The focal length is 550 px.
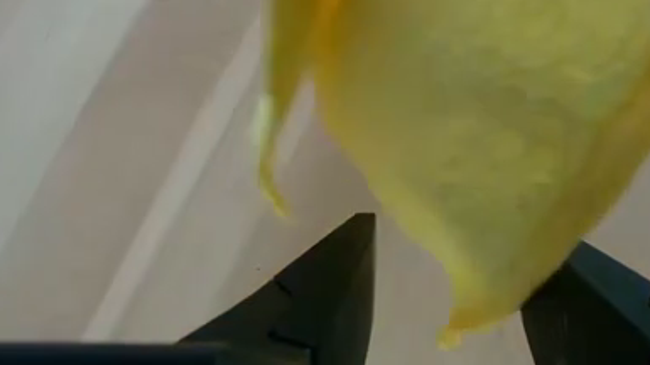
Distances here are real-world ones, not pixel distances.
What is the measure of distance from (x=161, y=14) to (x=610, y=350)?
0.249 metres

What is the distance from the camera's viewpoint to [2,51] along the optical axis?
26.0 cm

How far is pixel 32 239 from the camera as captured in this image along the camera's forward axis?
0.252 metres

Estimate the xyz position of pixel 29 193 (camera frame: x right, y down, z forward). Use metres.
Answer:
(-0.126, 0.004, 0.254)

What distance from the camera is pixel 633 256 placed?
25.5 centimetres

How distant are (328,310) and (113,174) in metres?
0.209

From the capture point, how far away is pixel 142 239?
0.829 ft

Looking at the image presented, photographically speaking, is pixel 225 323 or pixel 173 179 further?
pixel 173 179

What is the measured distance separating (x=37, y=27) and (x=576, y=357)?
0.876ft

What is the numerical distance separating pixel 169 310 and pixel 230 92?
0.100 meters

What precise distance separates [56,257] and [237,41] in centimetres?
12.3

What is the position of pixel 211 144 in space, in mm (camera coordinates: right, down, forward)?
(-50, -18, 258)

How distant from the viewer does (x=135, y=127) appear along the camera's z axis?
25.8cm

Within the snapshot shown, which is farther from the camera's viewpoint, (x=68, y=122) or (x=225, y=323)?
(x=68, y=122)

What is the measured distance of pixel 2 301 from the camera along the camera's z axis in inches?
9.80

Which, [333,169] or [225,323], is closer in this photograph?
[225,323]

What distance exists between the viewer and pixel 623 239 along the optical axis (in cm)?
25.6

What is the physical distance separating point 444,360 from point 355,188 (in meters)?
0.089

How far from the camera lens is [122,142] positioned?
0.844ft

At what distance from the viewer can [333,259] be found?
0.276ft

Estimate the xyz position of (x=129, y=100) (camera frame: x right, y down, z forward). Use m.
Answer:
(-0.087, -0.038, 0.259)
